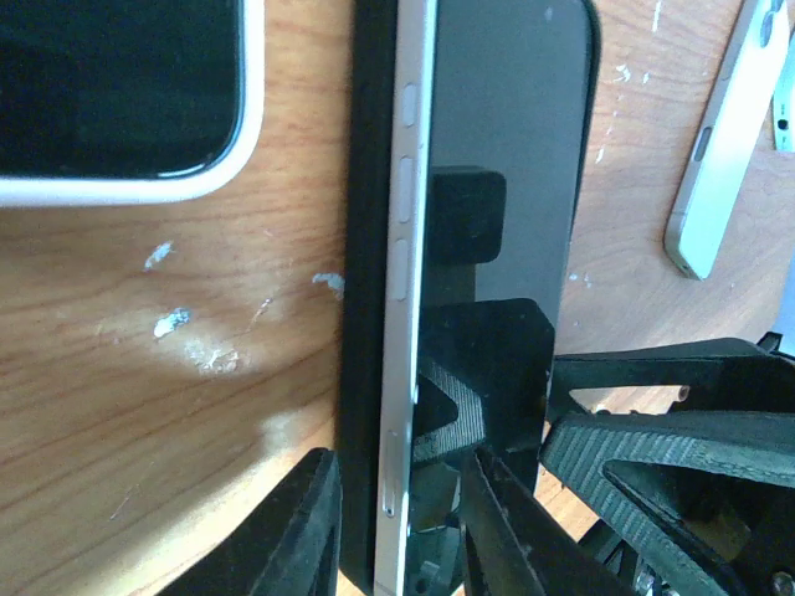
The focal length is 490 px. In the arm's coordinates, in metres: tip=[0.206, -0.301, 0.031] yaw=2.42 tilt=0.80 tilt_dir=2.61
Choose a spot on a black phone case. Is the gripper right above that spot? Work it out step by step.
Black phone case: at (357, 416)
Spot straight below the gripper: (339, 438)
Offset right in the picture ~ 0.003 m
Offset up in the picture ~ 0.006 m
Picture right, in the arm's axes = (cos(yaw), sin(yaw)) = (cos(2.42), sin(2.42)) = (-0.751, 0.661)
Picture up, in the arm's axes = (-sin(yaw), cos(yaw)) = (-0.661, -0.751)
Move = offset right * picture right + offset up * picture up = 0.003 * (-0.751, 0.661) + 0.006 * (-0.661, -0.751) = (-0.006, -0.003) m
Target = tip + move = (0.206, -0.301) + (-0.006, -0.003) = (0.200, -0.304) m
Distance to move = sqrt((-0.006)**2 + (-0.003)**2) = 0.007 m
Lined up (within 0.02 m)? 0.007 < 0.02, so yes
